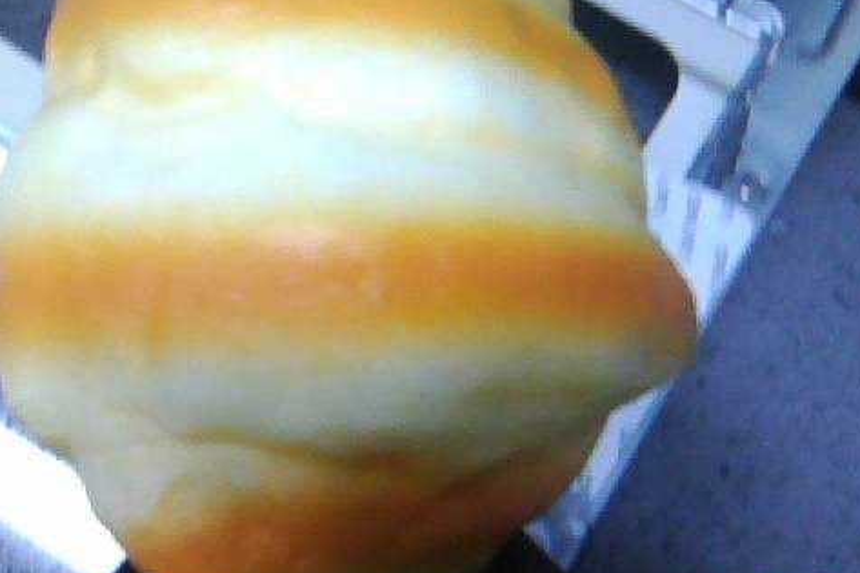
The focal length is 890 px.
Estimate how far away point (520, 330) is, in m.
0.08
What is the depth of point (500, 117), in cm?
8.5
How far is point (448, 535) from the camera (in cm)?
8.9
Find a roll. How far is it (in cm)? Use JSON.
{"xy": [337, 324], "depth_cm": 7.9}
